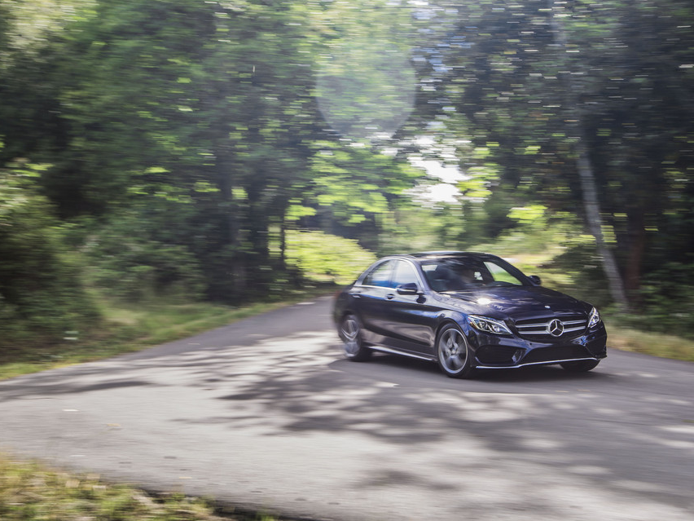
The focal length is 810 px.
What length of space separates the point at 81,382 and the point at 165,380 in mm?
1051

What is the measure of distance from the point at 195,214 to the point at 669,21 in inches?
504

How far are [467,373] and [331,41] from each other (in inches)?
613

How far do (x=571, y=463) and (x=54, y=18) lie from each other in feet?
71.2

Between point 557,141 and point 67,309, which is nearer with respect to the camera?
point 67,309

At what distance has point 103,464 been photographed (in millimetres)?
5953

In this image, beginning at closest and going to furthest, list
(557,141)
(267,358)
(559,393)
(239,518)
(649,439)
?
(239,518)
(649,439)
(559,393)
(267,358)
(557,141)

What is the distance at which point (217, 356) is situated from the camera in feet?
41.1

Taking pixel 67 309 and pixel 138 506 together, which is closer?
pixel 138 506

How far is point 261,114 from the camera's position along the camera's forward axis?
72.4 feet

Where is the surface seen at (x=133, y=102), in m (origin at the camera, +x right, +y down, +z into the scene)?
(-5.65, -4.18, 21.44)

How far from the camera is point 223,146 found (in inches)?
862

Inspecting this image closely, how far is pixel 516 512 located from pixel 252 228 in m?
19.2

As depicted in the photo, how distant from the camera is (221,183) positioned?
2242 cm

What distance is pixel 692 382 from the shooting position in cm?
930

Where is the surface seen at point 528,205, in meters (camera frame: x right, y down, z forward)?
(4.14, -1.27, 18.65)

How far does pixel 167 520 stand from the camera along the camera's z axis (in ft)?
15.3

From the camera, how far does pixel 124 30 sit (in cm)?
2145

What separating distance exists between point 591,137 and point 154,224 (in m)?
11.6

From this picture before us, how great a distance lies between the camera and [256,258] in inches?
929

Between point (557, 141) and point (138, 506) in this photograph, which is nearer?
point (138, 506)

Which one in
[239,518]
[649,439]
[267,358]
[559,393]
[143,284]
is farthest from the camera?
[143,284]

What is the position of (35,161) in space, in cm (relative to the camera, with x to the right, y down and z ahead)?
(-852, -272, 2214)
